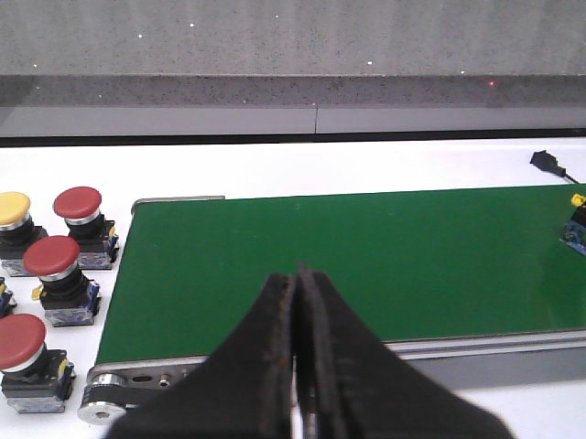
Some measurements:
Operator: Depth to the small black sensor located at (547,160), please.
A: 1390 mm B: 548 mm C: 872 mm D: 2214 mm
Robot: B: 548 mm
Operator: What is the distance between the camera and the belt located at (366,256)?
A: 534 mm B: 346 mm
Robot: B: 346 mm
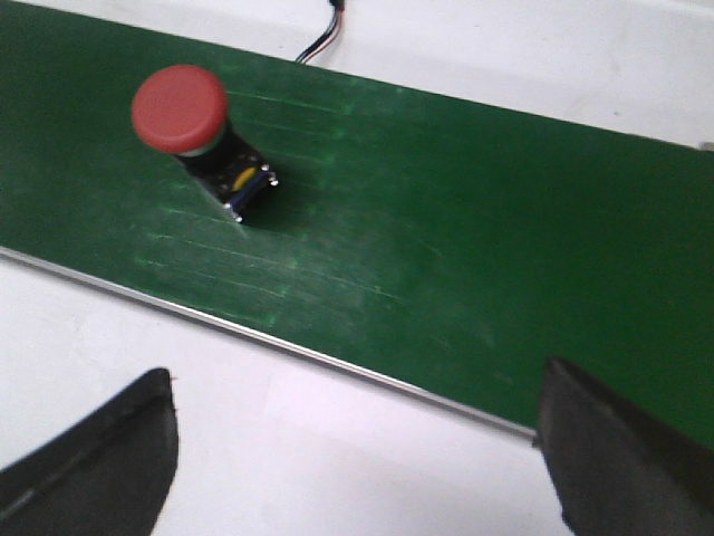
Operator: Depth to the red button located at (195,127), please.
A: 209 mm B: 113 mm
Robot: A: 209 mm
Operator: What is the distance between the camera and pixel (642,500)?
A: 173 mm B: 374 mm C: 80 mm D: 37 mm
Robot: C: 80 mm
